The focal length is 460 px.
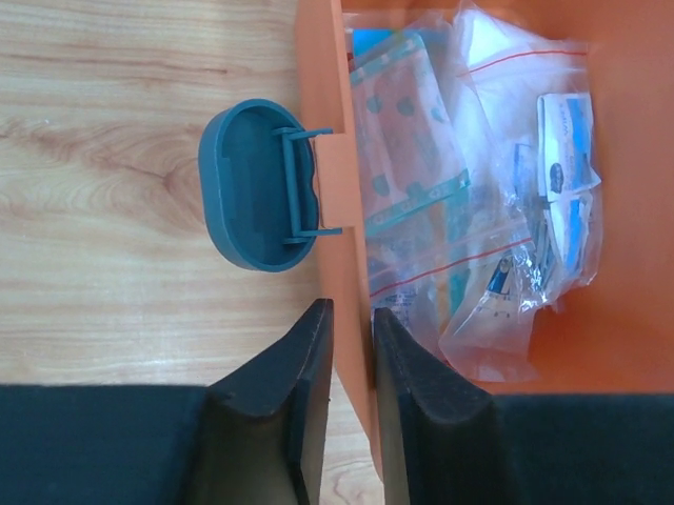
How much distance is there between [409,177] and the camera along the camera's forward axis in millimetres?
203

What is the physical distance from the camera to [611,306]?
0.768ft

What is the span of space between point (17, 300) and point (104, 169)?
0.259 feet

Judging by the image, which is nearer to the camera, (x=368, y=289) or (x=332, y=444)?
(x=368, y=289)

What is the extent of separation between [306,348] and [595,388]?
0.573ft

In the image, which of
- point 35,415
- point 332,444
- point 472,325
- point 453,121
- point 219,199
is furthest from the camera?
point 332,444

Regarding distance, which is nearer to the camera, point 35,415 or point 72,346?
point 35,415

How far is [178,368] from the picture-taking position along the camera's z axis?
0.817 feet

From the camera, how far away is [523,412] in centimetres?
3.2

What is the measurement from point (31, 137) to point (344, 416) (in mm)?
223

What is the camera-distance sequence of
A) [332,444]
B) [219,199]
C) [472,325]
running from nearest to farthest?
[219,199] < [472,325] < [332,444]

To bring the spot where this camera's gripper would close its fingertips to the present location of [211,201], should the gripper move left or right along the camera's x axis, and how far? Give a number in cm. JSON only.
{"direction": "left", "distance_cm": 3.8}

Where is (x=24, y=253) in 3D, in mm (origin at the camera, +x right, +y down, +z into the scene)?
(-157, 0, 232)

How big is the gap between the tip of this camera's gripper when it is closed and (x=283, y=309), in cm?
11.4

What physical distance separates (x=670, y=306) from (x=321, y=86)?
18.4cm

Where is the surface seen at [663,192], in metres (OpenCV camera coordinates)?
(0.150, -0.028, 0.202)

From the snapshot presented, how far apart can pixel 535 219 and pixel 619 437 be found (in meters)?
0.201

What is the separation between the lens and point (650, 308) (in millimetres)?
212

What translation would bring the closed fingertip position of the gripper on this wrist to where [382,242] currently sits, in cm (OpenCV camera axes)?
(1.6, -2.5, 6.1)

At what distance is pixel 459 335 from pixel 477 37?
142 mm

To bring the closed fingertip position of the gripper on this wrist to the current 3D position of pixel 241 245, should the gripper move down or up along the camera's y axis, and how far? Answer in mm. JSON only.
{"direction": "up", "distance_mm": 22}

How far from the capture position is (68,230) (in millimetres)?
235

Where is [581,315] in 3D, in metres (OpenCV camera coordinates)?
(0.138, 0.035, 0.250)

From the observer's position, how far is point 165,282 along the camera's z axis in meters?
0.245

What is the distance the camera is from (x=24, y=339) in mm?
235

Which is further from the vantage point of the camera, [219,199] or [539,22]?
[539,22]

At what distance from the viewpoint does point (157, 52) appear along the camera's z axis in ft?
0.777
